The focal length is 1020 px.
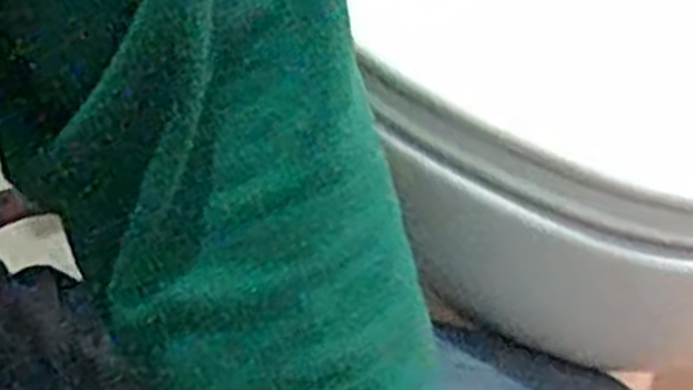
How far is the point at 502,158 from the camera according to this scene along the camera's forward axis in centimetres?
39.4

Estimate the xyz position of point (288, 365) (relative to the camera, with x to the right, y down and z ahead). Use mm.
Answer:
(-17, 52, 322)

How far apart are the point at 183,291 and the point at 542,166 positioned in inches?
5.75

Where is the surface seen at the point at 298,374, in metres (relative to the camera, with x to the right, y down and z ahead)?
(-0.014, 0.055, 0.322)

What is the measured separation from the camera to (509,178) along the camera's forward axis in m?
0.395

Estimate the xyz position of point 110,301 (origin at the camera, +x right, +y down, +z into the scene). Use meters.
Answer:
(-0.072, 0.032, 0.324)

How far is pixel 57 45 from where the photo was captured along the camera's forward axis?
284 mm

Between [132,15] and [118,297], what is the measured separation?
0.092 m

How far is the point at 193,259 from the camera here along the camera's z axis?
316 millimetres

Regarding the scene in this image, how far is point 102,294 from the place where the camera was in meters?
0.325

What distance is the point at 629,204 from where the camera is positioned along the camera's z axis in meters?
0.370

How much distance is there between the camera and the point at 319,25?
0.301 meters

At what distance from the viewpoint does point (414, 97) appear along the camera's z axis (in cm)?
40.9

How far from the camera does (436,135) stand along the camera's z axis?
0.410 metres
